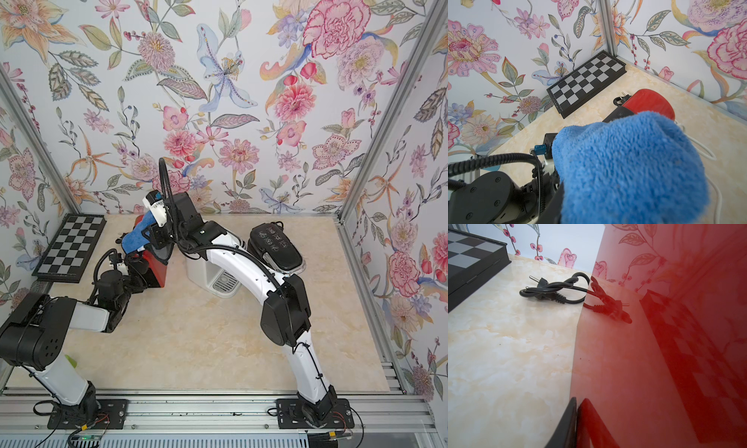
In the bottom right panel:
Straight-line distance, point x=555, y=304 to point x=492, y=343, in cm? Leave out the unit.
12.1
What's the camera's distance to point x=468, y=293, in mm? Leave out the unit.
203
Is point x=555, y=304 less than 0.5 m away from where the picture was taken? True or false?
true
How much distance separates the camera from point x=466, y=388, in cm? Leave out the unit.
13.3
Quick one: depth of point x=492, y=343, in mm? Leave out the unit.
170
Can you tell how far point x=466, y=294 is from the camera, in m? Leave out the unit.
0.200
